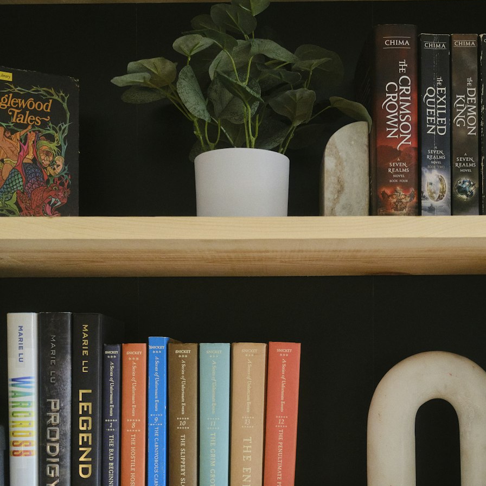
- What distance separates the potted plant near x=241, y=103 from the white arch sculpture near x=472, y=434, in mm? Roughly is fine.
= 422
- Which object, the white ceramic planter near x=242, y=183 or the point at x=336, y=358, has more distance to the camera?
= point at x=336, y=358
- Depth to the hardcover book near x=53, y=417, please. Answer in mm. Roughly is fine.
= 974
- camera to the white arch sculpture near x=472, y=434 distance pls
Answer in mm. Roughly is fine.
= 1010
- which of the point at x=147, y=236 and the point at x=469, y=277 does the camera see from farther away
= point at x=469, y=277
- Tell me the distance from the camera to the point at x=407, y=127. Answer in mm. Roughly is fine.
= 951
- How far back from the lens is the potted plant near x=241, y=103, in mm? Roughly is fine.
= 974
